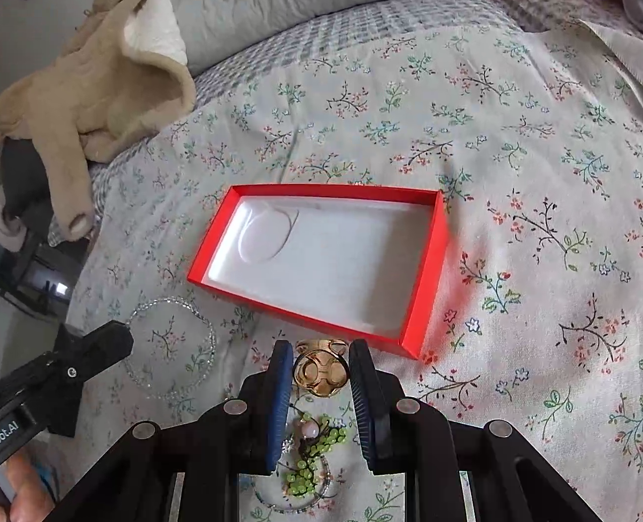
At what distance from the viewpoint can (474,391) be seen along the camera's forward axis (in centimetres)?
15.9

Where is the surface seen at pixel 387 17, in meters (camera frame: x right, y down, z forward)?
(0.110, -0.410, 0.384)

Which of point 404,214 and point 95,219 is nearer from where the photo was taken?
point 404,214

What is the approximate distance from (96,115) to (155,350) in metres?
0.88

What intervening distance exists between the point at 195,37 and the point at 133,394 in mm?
732

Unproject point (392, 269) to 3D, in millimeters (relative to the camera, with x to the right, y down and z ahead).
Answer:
(42, 5, 181)

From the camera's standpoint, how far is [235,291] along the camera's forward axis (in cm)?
23.0

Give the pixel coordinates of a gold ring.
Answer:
(320,369)

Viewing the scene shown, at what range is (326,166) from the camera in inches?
11.78

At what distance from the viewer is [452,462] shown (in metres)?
0.05

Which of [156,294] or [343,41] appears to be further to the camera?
[343,41]

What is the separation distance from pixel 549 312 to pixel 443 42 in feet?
1.08

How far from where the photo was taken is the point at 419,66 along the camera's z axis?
297 millimetres

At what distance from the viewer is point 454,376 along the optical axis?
0.17 m

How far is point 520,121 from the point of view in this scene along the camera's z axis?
23.7 centimetres

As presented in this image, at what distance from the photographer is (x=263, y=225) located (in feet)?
0.80

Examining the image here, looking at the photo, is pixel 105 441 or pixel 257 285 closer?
pixel 257 285

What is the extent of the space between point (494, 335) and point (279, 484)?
0.596 feet
